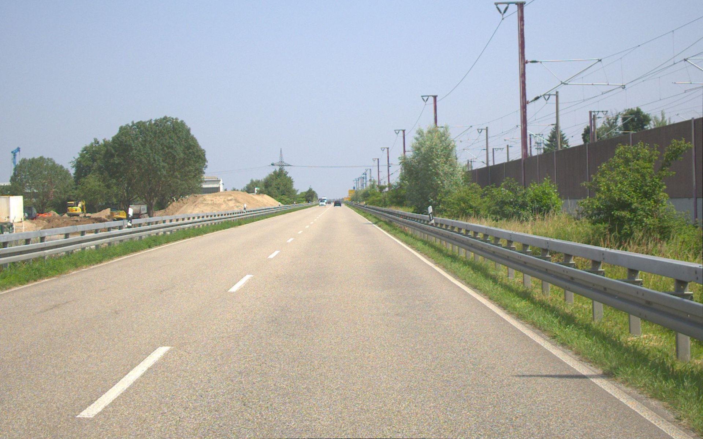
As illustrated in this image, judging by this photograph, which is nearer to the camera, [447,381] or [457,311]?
[447,381]

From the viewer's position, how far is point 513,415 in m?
8.98

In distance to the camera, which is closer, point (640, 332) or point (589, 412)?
point (589, 412)

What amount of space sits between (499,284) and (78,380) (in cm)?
1130

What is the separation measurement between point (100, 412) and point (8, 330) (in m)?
6.27

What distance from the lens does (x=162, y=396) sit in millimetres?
9691

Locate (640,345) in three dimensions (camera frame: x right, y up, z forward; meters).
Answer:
(3.10, -1.37, 13.34)

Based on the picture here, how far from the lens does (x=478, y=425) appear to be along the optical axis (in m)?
8.57

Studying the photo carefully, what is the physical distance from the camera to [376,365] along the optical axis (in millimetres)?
11582

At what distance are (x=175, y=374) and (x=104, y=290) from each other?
10.7 metres

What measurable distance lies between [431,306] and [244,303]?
2.69 meters

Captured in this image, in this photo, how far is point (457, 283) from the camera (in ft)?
74.5

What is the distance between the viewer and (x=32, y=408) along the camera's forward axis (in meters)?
9.18

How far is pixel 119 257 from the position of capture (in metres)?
32.0

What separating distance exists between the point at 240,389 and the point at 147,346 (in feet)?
10.1

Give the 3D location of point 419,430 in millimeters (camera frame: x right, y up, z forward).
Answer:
(468, -1428, 8349)

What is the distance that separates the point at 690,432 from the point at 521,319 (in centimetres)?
781

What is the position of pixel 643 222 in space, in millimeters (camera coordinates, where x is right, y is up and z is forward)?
(6453, -161, 27549)

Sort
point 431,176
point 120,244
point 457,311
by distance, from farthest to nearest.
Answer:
point 431,176, point 120,244, point 457,311

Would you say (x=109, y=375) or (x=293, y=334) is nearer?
(x=109, y=375)

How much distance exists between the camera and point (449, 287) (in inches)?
857

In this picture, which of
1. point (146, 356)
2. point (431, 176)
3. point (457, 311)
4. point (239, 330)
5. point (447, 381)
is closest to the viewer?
point (447, 381)

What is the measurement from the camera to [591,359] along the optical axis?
11992mm
